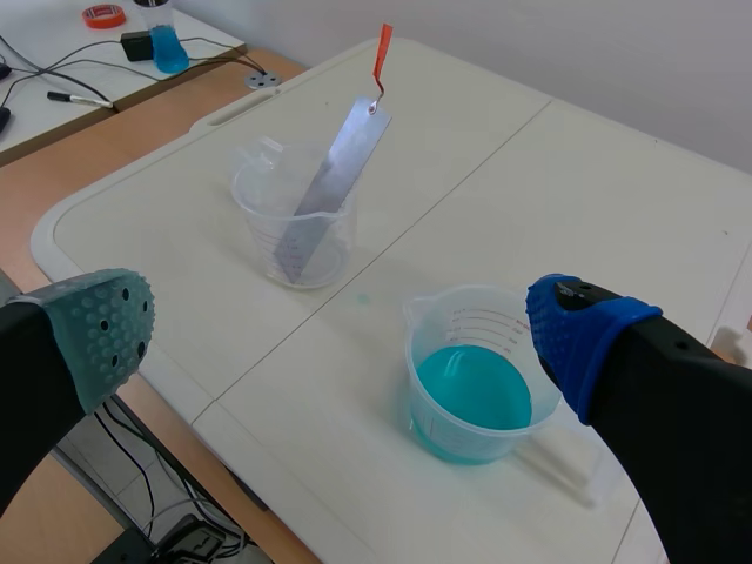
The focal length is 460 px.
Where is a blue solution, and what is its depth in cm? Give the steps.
Position in the image: (472, 389)
Edges: (424, 359), (531, 412)
Span in pixels = √((531 - 424)² + (412 - 359)²) = 119 px
True span ≈ 7.9 cm
Distance from the camera = focal length × true span / span in pixels = 460 × 7.9 / 119 = 30.5 cm
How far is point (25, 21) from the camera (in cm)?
108.7
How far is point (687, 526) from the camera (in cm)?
6.9
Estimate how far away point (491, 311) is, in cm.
29.2
